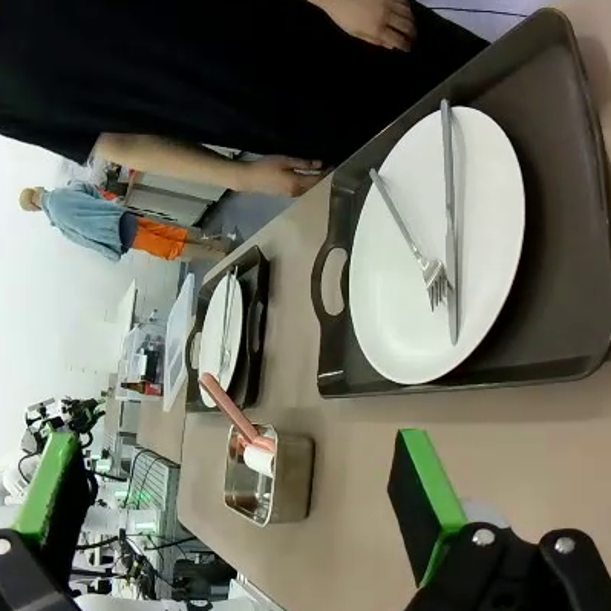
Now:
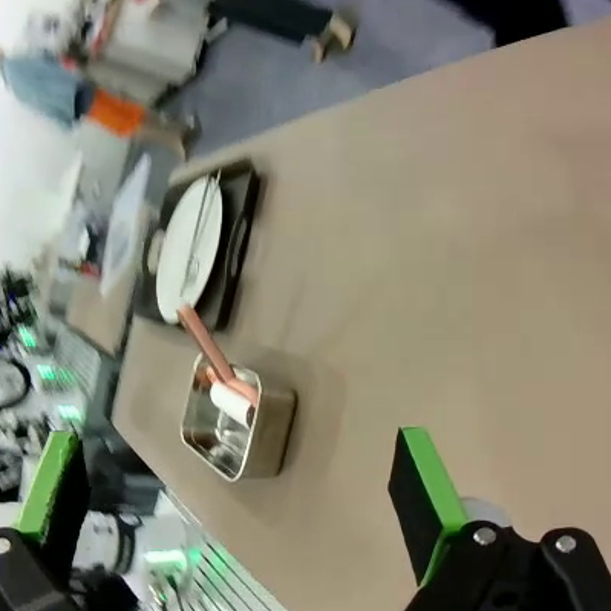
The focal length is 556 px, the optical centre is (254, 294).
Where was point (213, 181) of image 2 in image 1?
[232, 275]
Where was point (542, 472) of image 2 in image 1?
[509, 450]
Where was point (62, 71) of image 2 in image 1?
[102, 201]
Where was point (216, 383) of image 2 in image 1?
[247, 446]
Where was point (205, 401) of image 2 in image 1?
[243, 468]
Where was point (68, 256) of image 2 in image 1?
[129, 378]
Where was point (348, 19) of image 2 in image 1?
hidden
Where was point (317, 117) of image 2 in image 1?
[305, 199]
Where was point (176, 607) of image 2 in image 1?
out of view
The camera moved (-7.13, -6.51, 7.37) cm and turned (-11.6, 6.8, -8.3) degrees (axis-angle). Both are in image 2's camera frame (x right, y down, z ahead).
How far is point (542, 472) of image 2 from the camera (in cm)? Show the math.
Match in image 1: (509, 450)
Lens distortion: too large to triangulate
Depth by eye ≈ 34.0 cm
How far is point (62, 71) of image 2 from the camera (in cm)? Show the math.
Match in image 1: (102, 201)
Lens distortion: too large to triangulate
Depth by eye ≈ 377.8 cm
